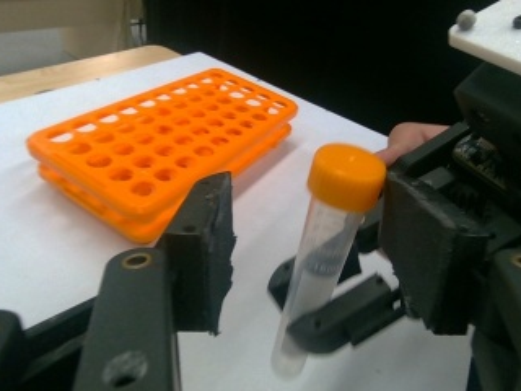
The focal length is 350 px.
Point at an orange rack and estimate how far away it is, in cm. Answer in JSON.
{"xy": [124, 157], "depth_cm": 27.1}
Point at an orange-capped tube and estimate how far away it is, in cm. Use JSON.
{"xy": [347, 175], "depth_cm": 9.4}
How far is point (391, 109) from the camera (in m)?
1.011
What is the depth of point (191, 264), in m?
0.077
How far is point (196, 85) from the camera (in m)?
0.394
